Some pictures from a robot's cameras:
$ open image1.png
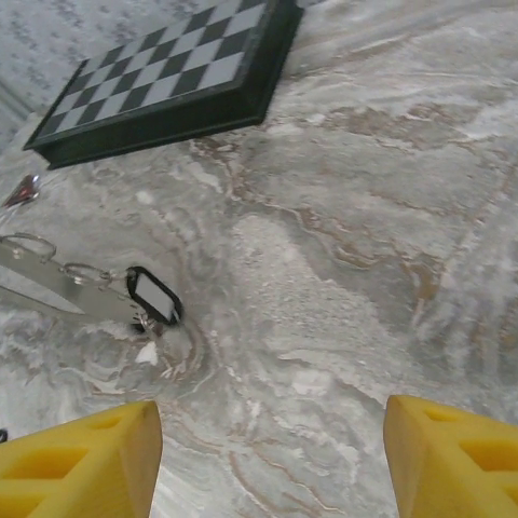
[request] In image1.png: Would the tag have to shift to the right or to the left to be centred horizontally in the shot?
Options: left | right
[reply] right
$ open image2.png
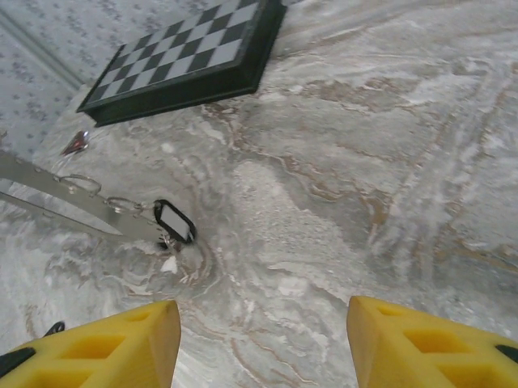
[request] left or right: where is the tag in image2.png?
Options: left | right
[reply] left
